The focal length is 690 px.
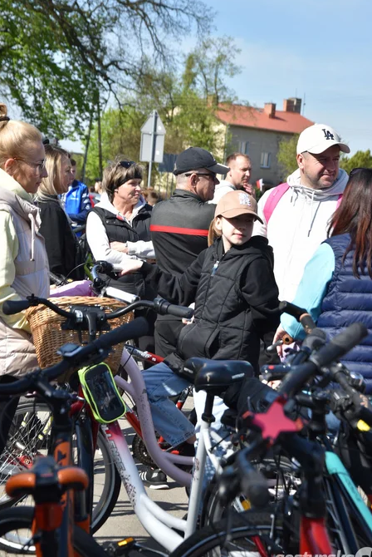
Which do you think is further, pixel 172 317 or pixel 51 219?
pixel 51 219

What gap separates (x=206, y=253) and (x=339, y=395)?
1.82m

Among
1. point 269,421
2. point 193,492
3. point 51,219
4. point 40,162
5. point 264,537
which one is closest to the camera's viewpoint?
point 269,421

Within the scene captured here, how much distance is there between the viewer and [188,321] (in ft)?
12.4

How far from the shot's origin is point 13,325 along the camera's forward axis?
10.6ft

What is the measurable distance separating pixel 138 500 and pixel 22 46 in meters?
19.3

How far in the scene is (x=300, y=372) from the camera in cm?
201

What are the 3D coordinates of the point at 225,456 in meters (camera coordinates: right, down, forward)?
(0.15, 0.68, 2.66)

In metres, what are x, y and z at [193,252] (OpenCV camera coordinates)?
(0.05, -0.18, 4.77)

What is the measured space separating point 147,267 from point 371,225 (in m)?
1.47

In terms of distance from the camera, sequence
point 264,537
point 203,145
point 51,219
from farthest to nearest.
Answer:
point 203,145 → point 51,219 → point 264,537

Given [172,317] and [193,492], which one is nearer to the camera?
[193,492]

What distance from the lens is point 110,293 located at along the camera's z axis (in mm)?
3532

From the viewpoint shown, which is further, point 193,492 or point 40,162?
point 40,162

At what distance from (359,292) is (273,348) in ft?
1.59

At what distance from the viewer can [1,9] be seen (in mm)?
19568

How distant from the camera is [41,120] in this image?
70.7ft

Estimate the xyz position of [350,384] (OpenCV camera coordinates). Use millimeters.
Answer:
(533, 342, 2238)

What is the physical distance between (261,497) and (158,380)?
2250 millimetres

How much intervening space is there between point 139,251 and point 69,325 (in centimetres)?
254

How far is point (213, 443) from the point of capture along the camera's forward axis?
2.85 metres

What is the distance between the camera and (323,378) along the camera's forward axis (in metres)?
2.22

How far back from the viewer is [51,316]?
296cm
